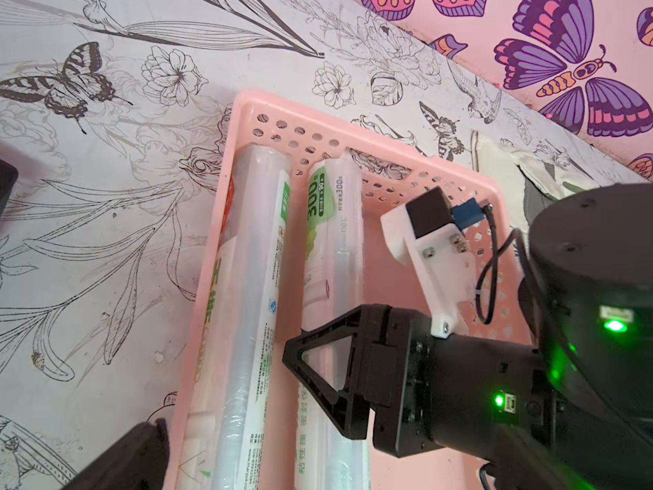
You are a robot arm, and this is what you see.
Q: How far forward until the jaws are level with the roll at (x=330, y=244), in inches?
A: Approx. 6.6 inches
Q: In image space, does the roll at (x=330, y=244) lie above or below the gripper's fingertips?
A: Above
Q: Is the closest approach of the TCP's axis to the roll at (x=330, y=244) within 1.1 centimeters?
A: No
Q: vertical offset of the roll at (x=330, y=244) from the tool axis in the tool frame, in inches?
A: 1.0 inches down
